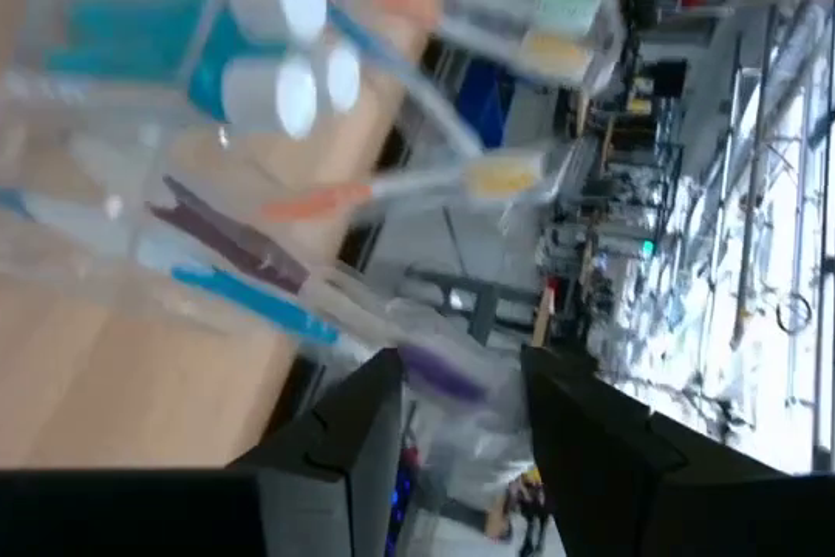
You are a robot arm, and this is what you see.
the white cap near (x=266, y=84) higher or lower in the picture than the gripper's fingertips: Higher.
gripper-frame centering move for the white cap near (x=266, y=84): Left: 0.055m / up: 0.058m.
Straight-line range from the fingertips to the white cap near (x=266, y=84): 0.104m.
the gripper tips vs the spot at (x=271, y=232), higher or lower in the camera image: Lower.
